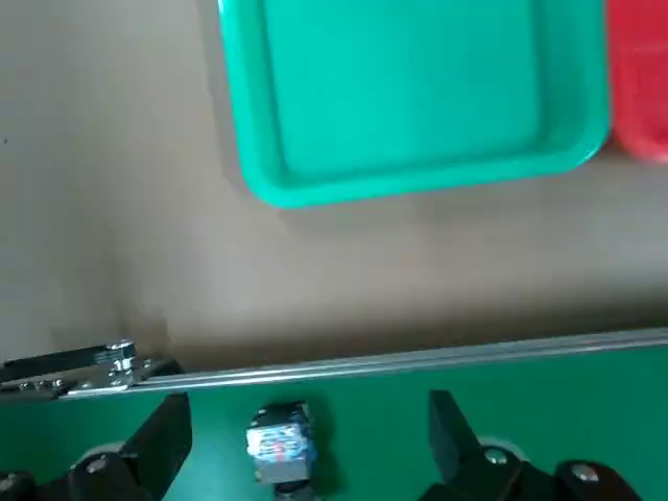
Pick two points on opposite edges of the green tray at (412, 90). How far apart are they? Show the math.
True size ≈ 27.1 cm
Opposite edges: (232, 103), (609, 103)
Size in pixels = 609 - 232 = 377 px
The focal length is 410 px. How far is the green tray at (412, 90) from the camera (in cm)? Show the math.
Depth = focal length * true size / size in pixels = 410 * 27.1 / 377 = 29.5 cm
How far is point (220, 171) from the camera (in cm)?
34.2
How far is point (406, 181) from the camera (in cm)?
29.3
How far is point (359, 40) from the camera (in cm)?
31.7
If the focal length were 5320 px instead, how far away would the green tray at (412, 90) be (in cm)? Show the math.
Depth = focal length * true size / size in pixels = 5320 * 27.1 / 377 = 382.4 cm
